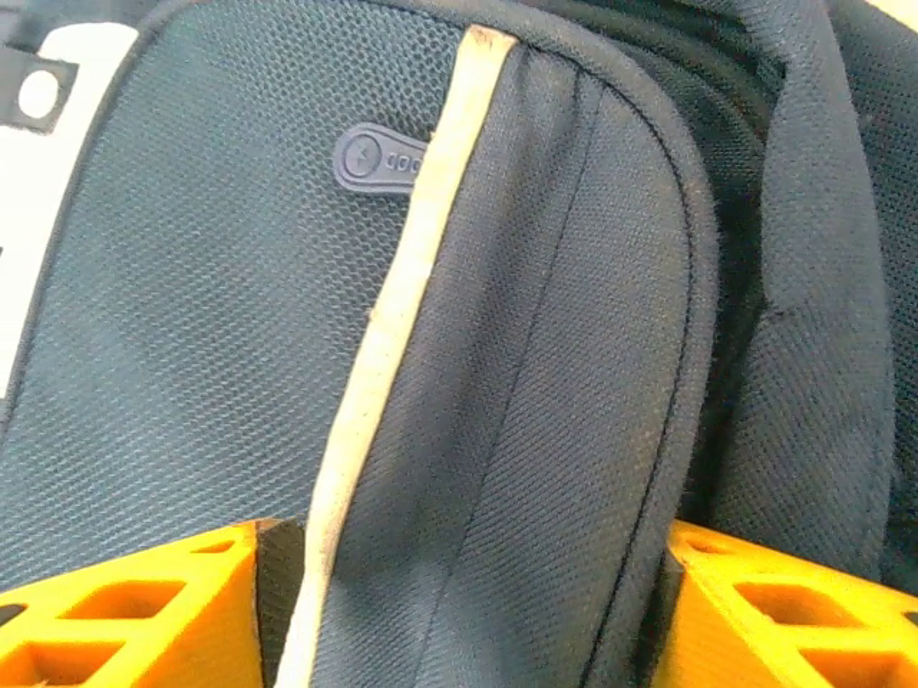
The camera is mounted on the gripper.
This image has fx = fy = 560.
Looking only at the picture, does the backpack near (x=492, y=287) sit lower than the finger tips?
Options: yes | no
no
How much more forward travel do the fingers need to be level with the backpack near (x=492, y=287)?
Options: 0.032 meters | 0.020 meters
0.020 meters
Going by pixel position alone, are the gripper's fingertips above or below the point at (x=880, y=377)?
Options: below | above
below
